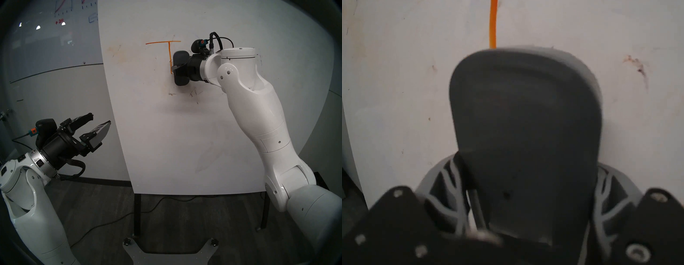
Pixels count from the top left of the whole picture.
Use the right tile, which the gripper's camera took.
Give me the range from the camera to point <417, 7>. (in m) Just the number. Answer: 0.137
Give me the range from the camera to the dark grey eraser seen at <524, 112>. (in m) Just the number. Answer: 0.072
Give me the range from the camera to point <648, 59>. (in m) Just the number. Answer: 0.076
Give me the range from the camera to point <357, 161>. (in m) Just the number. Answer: 0.315
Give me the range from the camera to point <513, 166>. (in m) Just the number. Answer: 0.087
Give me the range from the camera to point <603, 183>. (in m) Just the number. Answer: 0.092
